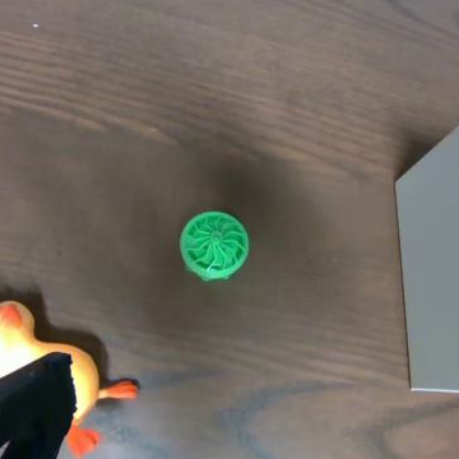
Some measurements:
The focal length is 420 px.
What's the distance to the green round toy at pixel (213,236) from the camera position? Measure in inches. In this image, the depth of the green round toy at pixel (213,236) is roughly 12.2 inches.
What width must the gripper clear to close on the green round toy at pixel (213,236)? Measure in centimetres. The breadth of the green round toy at pixel (213,236) is about 5.1 centimetres.
